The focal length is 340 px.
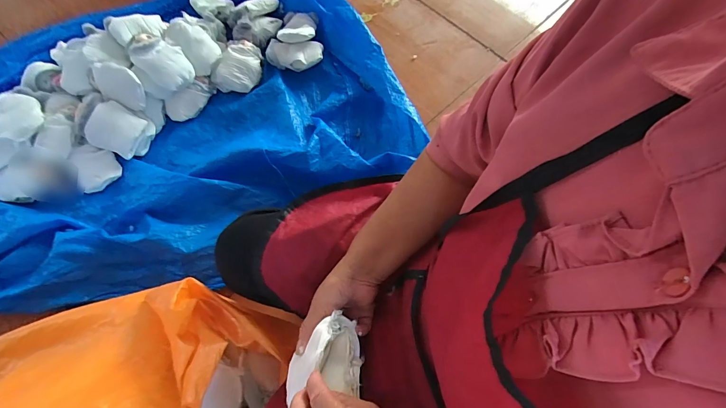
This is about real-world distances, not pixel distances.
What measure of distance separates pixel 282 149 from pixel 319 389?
0.67 meters

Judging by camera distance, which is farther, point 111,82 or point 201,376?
point 111,82

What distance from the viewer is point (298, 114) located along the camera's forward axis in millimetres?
1006

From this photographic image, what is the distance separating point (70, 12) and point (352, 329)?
4.742 feet

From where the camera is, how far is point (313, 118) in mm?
972

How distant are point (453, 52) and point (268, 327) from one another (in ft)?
3.55

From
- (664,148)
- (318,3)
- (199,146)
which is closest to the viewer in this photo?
(664,148)

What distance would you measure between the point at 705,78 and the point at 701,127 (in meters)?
0.02

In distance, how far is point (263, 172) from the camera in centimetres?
87.9

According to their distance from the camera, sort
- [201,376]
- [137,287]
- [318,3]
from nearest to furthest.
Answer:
[201,376] → [137,287] → [318,3]

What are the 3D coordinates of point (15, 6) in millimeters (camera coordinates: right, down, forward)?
(-1139, -648, 1111)

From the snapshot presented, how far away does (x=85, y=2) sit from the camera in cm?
119.4

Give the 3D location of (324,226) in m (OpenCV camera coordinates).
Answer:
(-0.053, 0.031, 0.471)

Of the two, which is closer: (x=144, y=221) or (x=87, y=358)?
(x=87, y=358)

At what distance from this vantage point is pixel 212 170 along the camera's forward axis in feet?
2.82

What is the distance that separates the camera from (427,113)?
42.47 inches

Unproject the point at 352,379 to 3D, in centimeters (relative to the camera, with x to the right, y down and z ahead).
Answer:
(-1.1, 18.6, 36.0)

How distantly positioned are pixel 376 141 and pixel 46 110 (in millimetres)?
922

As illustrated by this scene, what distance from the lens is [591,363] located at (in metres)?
0.17

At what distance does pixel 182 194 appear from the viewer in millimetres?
845

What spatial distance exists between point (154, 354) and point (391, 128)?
0.80m

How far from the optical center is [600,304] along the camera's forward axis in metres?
0.17
